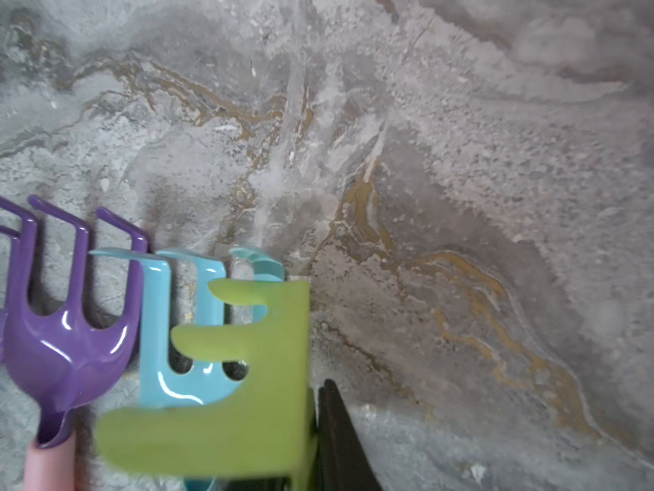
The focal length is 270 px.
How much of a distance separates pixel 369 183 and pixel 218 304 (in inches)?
3.25

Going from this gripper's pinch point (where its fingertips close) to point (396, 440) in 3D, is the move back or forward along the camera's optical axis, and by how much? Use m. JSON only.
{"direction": "forward", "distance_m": 0.024}

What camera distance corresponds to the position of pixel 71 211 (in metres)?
0.13

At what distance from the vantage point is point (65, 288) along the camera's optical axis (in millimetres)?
132

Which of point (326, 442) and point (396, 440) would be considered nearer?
point (326, 442)

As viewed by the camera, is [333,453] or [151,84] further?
[151,84]

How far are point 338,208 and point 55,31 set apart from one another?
6.44 inches

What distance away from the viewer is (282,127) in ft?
0.38

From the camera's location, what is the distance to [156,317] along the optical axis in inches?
4.83

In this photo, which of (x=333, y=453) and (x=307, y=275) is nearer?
(x=333, y=453)

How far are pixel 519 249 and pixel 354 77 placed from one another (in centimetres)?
9.0

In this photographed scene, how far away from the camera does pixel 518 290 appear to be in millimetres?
112

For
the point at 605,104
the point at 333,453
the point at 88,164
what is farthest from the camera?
the point at 88,164

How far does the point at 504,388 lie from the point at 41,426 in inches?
8.22

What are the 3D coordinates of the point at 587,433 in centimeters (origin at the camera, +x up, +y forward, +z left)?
(-6.5, 11.2, -9.7)

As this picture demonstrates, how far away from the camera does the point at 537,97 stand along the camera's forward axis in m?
0.11

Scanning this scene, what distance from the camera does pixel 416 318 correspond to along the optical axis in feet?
0.38

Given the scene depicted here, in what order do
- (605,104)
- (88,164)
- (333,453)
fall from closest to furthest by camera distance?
(333,453)
(605,104)
(88,164)

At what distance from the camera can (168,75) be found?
0.392 feet

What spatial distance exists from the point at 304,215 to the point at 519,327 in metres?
0.09

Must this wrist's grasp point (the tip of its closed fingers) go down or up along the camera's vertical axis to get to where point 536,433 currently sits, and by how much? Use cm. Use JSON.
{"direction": "down", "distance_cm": 1.8}

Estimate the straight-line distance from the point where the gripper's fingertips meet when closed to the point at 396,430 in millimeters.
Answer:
49

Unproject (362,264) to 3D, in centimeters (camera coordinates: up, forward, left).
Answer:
(-0.7, 11.7, -1.4)

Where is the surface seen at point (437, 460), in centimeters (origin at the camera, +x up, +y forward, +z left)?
(-8.2, 11.8, -4.5)

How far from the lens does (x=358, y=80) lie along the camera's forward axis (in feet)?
0.37

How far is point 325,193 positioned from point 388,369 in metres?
0.07

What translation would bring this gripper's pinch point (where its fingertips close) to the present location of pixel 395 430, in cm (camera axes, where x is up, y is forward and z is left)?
(-2.3, 2.4, -3.6)
